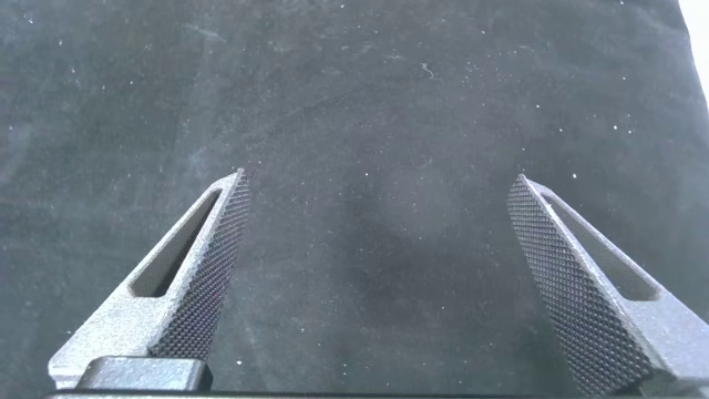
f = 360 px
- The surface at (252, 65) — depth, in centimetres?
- 23.2 cm
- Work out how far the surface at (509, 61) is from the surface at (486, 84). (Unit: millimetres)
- 26 mm
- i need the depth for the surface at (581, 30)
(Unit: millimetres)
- 256 mm
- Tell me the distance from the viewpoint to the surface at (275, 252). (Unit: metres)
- 0.193 m
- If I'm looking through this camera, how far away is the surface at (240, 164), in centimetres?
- 20.9 cm
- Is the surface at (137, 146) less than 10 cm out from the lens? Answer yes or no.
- no
